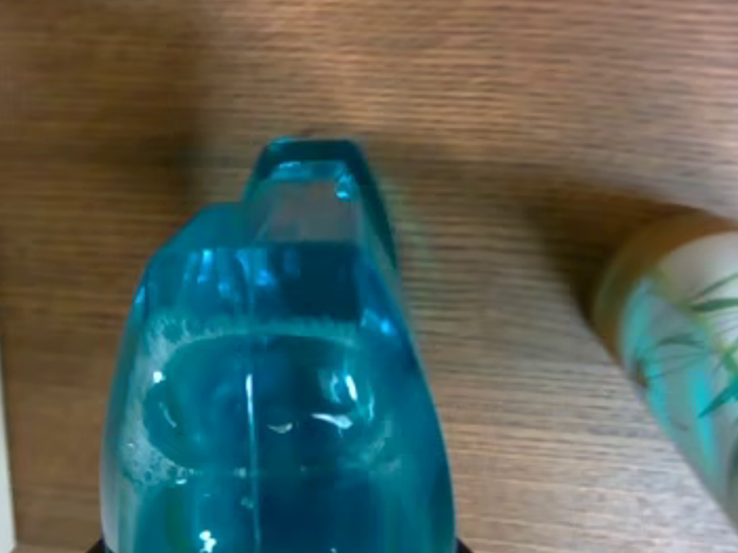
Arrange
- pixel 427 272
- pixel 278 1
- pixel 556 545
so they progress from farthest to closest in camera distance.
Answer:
pixel 556 545 > pixel 427 272 > pixel 278 1

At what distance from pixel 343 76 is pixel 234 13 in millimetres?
32

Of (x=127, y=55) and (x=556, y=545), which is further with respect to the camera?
(x=556, y=545)

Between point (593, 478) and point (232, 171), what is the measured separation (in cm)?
14.3

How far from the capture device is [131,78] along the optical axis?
6.99 inches

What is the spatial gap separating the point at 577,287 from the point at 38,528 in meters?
0.191

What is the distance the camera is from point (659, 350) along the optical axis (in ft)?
0.502

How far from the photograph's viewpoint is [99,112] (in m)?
0.180

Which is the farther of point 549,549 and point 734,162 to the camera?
point 549,549

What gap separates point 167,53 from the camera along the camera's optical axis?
17.6cm

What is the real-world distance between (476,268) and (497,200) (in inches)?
0.76

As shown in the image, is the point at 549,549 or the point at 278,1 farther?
the point at 549,549

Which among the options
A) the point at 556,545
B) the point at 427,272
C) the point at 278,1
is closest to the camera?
the point at 278,1

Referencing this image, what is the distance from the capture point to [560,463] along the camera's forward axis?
214 millimetres

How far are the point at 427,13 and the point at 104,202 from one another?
0.100 meters

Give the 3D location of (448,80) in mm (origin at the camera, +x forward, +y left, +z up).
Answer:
(180, -20, 50)

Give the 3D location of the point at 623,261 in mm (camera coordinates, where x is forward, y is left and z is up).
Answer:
(186, -66, 4)

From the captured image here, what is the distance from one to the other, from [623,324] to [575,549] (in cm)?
9.1

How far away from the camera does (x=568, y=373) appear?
205 millimetres

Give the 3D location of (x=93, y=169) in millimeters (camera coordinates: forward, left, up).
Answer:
(184, 77, 30)

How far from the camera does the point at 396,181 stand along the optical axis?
0.188 meters

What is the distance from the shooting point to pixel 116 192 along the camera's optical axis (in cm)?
18.6

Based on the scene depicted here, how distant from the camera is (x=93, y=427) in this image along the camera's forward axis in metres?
0.208
